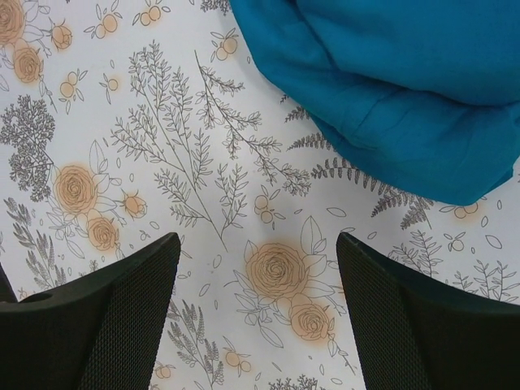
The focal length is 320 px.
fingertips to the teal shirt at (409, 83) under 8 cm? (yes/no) No.
